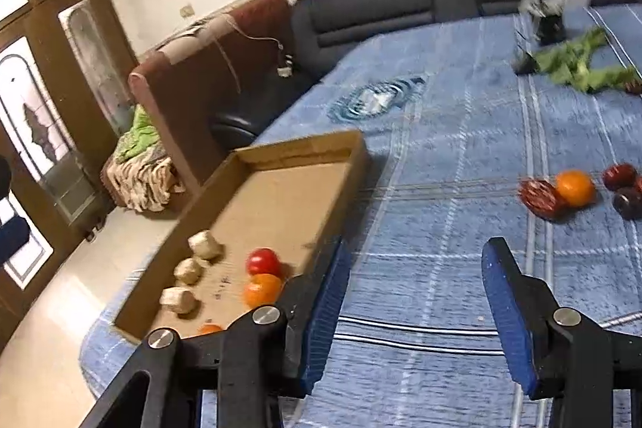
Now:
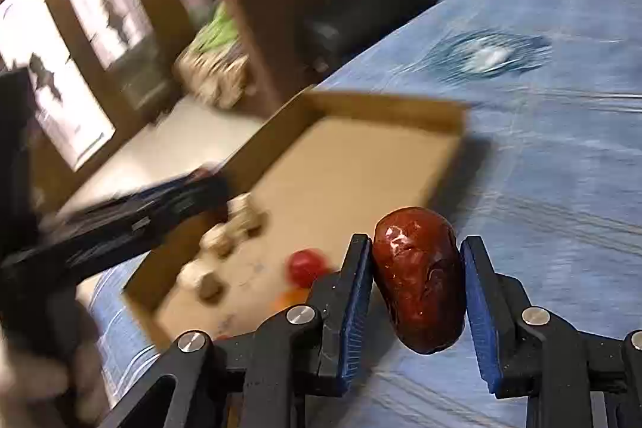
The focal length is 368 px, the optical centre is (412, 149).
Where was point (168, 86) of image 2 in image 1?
[98, 199]
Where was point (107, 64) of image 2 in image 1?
[38, 177]
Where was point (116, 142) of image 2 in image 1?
[57, 259]
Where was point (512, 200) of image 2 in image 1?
[407, 186]
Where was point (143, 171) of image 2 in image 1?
[88, 286]
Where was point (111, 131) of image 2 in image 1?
[51, 248]
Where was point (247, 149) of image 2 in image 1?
[195, 207]
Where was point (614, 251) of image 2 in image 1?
[491, 197]
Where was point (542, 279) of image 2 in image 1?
[436, 228]
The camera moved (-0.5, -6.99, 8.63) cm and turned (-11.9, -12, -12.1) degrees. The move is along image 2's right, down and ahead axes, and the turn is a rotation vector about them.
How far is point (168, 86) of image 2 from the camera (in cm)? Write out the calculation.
Match in image 1: (98, 199)
Lens distortion: too large to triangulate
Depth by eye ~ 269.8 cm
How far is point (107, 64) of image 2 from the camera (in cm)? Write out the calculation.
Match in image 1: (38, 177)
Lens distortion: too large to triangulate
Depth by eye ~ 220.2 cm
